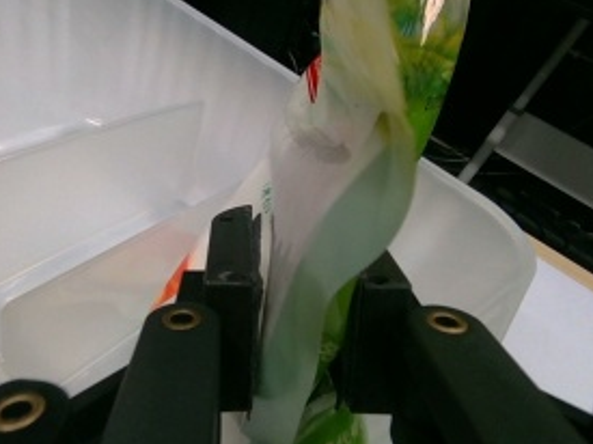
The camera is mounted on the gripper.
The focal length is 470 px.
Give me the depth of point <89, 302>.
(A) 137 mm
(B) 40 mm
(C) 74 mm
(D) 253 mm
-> A
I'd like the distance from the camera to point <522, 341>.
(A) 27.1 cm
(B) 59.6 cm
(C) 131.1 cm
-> A
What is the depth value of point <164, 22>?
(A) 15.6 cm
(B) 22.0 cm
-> B
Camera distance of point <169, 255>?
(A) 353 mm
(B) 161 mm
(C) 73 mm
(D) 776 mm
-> B
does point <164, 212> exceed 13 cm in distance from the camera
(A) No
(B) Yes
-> B
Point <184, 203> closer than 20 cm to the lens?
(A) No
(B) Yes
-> A
